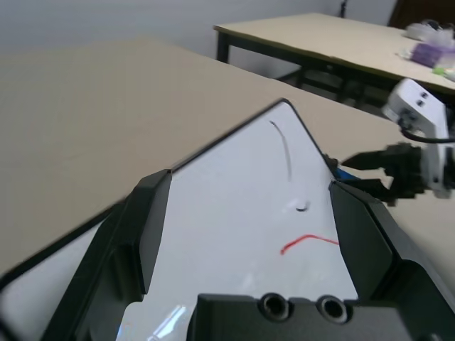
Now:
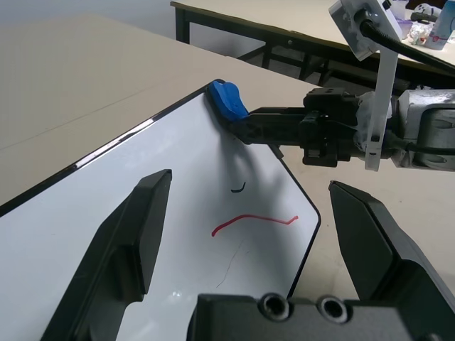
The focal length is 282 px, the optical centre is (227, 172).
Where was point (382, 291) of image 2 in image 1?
on the gripper
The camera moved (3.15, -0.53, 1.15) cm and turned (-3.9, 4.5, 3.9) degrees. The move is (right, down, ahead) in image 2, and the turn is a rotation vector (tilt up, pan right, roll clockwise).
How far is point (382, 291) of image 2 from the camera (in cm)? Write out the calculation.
Same point in image 1: it moves with the camera, so can't triangulate
Depth ≈ 8.5 cm
